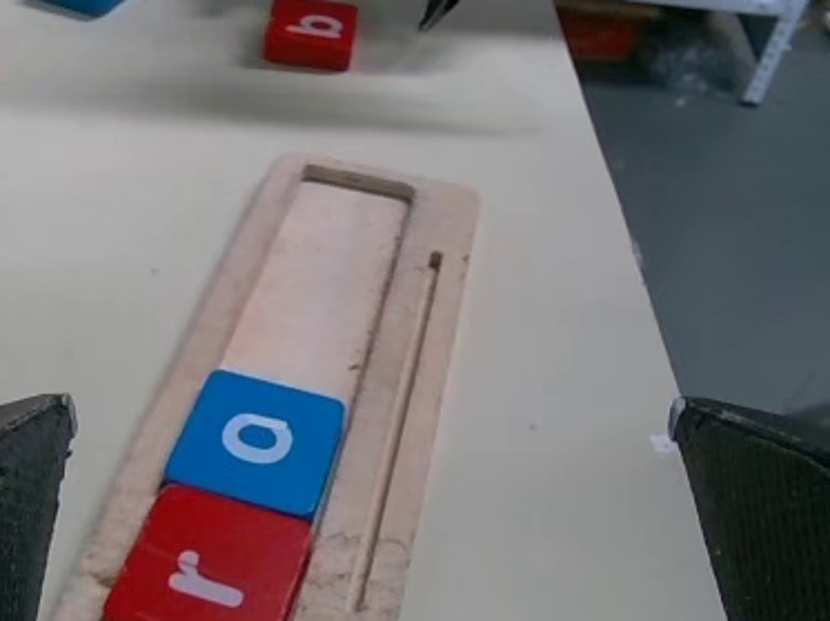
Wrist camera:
Operator: Give your best guess for how wide the blue block at (261, 439) is. Report lengths in cm.
Robot: 3.1cm
Operator: From this vantage point, how far off is the blue block at (261, 439) in cm?
Robot: 17.9cm
